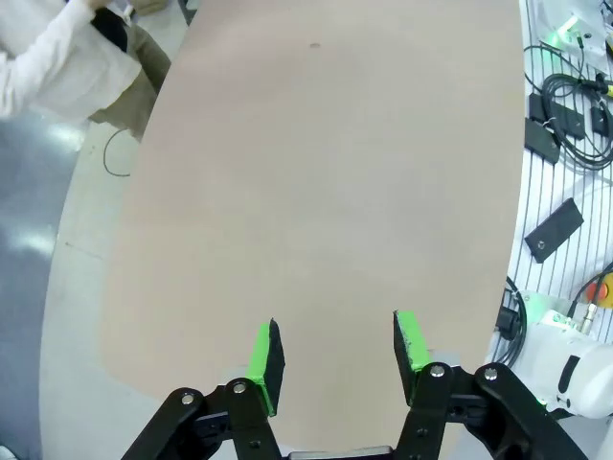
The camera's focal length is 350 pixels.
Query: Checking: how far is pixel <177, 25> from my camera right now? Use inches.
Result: That's 61.1 in.
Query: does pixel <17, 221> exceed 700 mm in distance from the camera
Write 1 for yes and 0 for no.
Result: 1
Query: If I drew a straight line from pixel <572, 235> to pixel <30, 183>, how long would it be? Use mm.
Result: roughly 2423 mm
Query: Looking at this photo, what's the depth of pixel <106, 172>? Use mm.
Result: Looks like 1510 mm.
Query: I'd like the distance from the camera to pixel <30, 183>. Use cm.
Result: It's about 159.1 cm away.
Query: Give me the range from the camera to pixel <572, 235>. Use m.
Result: 0.558 m from the camera.
